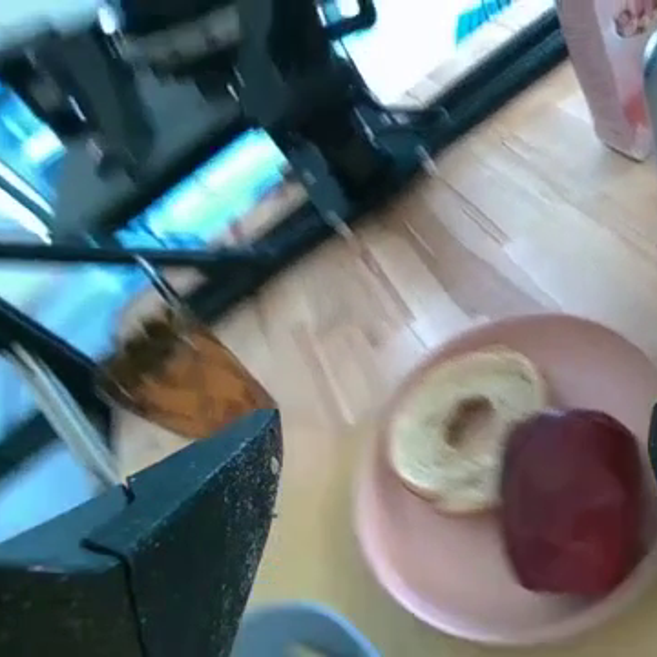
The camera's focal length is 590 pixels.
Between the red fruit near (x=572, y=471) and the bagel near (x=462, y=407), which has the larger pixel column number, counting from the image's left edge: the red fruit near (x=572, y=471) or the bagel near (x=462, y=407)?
the red fruit
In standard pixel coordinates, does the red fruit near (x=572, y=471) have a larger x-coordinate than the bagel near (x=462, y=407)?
yes
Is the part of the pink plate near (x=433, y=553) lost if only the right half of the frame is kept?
no
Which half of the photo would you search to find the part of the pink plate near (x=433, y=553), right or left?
right
